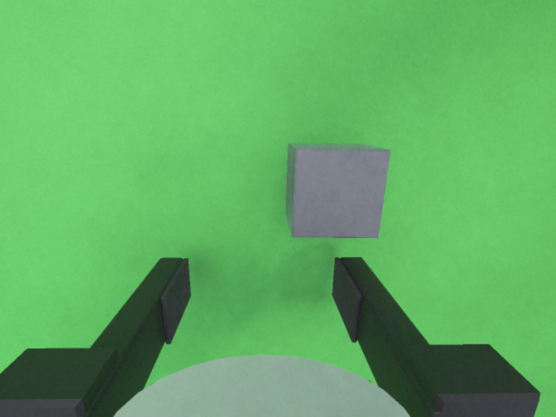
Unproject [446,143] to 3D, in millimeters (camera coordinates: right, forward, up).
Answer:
(82, 141, 31)

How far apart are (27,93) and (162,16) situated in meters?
0.071

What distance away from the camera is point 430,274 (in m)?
0.161

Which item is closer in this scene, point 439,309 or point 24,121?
point 24,121

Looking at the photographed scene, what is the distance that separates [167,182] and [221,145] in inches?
1.31

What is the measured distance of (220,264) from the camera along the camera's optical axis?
15.2 cm

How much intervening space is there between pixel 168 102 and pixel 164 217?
0.183 ft

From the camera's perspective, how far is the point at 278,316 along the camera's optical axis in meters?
0.163

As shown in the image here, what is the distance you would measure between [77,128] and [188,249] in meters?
0.078

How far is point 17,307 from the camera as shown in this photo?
15.3 centimetres

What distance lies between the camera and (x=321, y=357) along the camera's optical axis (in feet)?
0.567

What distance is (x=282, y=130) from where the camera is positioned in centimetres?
13.5

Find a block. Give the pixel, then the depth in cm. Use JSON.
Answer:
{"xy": [335, 189], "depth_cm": 10.8}

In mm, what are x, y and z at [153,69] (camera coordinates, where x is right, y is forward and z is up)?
(-55, 124, 62)

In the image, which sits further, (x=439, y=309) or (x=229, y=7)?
(x=439, y=309)

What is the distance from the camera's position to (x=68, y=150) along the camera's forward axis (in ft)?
0.432

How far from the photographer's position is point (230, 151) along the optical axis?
13.6 centimetres
